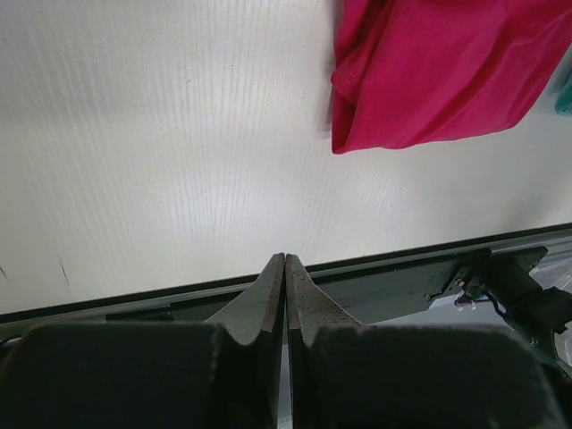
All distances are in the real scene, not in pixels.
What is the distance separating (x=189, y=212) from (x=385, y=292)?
322 mm

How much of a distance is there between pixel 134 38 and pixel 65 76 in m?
0.045

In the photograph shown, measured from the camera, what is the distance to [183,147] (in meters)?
0.249

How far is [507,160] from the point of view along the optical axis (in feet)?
1.268

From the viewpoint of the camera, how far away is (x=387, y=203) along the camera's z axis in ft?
1.209

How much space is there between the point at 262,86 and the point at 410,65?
9.6cm

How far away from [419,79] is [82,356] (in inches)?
9.28

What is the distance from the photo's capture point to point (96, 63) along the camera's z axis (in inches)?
7.75

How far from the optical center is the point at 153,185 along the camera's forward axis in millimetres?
263

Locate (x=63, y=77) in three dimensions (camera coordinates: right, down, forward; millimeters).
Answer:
(-128, -81, 197)

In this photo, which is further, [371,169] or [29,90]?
[371,169]

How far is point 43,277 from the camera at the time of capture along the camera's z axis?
288mm

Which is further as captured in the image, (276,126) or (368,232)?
(368,232)

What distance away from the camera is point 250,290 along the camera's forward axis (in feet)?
0.334

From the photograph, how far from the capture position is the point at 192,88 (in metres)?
0.224

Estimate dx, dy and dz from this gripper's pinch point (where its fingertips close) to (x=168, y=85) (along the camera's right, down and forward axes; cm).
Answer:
(-7.3, -10.1, 6.8)

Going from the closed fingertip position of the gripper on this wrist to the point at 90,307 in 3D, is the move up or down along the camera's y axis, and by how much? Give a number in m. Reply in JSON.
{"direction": "down", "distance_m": 0.065}

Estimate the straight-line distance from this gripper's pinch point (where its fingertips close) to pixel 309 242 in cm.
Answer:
22.4

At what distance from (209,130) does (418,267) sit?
13.97 inches

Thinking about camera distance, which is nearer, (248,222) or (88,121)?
(88,121)

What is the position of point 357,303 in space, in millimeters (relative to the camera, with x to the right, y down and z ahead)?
(98, 117, 494)

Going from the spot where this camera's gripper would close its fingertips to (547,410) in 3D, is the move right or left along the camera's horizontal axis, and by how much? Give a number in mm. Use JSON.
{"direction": "right", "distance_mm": 23}

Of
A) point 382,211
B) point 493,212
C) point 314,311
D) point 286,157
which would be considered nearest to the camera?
point 314,311

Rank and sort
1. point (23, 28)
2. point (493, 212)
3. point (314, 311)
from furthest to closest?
point (493, 212)
point (23, 28)
point (314, 311)

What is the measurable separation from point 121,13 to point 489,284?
58.9cm

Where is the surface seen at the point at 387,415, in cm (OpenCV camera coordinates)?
(0.8, 1.6, 2.9)

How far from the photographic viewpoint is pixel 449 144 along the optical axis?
1.105 feet
